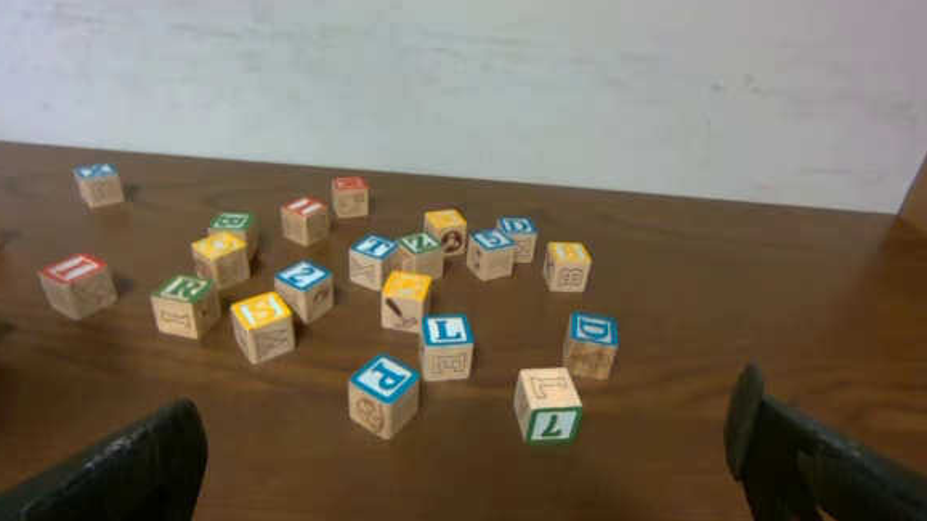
Question: Euclidean distance to the gripper's fingertips: which is larger, that of the yellow-faced cube seen at (262, 315) or that of the block seen at (387, 380)? Name the object.
(A) the block
(B) the yellow-faced cube
Answer: (B) the yellow-faced cube

Question: Would the gripper fingertips be able to reach the blue-edged cube seen at (303, 286) by moving at most 10 centimetres in a straight line?
(A) Yes
(B) No
Answer: (B) No

